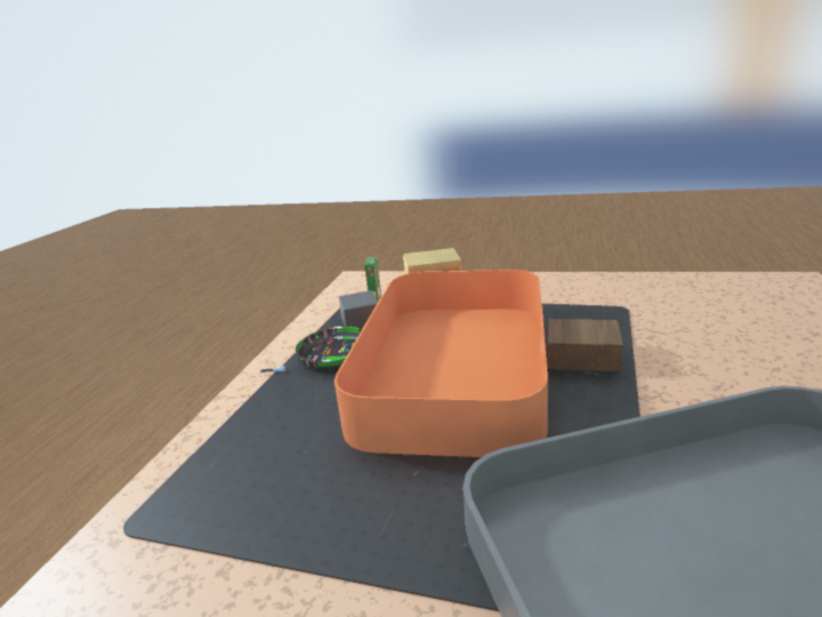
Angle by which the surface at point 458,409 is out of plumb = 0 degrees
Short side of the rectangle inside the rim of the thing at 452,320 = 6.9 in
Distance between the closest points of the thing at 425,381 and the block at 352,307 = 0.5 in
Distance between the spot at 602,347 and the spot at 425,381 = 6.9 in
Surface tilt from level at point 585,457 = 90 degrees
